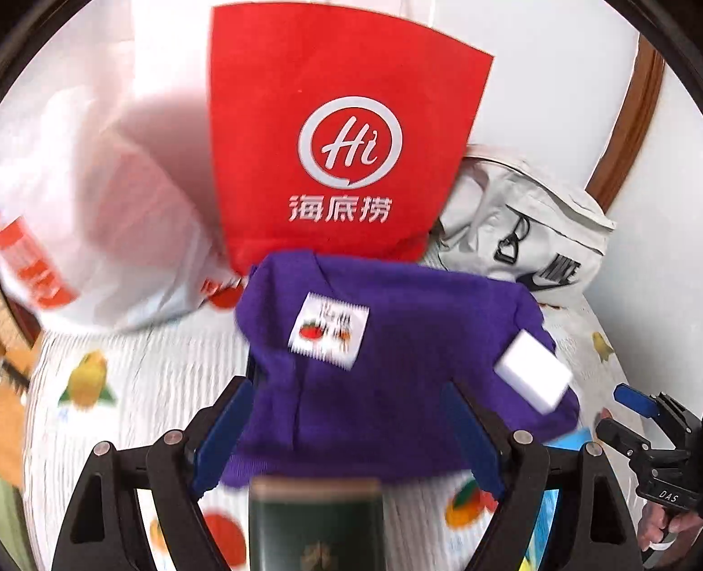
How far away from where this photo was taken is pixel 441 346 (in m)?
0.276

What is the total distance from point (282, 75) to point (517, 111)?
363mm

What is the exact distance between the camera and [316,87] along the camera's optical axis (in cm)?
16.3

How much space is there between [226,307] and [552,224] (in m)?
0.389

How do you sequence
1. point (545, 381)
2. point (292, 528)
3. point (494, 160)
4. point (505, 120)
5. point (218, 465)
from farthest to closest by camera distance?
point (505, 120)
point (494, 160)
point (545, 381)
point (292, 528)
point (218, 465)

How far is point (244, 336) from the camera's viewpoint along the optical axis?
0.668 ft

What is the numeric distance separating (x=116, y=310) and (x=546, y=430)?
425mm

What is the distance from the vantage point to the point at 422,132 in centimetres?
20.8

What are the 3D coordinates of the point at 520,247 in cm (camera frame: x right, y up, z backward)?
(20.6, 5.0, -29.1)

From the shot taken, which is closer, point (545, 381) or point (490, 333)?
point (545, 381)

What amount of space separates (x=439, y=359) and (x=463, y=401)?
0.612 feet

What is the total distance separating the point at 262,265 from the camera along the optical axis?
258 mm

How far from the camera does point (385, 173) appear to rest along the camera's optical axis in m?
0.233

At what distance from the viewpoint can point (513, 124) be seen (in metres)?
0.328

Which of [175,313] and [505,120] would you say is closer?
[175,313]

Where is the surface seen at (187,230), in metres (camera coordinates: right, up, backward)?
(-0.149, 0.053, -0.219)

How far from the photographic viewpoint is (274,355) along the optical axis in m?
0.209

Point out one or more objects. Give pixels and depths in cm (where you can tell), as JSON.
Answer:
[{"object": "crumpled purple terry towel", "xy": [397, 398], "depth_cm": 22.9}, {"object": "dark green box", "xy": [316, 530], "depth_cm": 10.5}, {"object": "white crinkled plastic shopping bag", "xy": [94, 227]}]
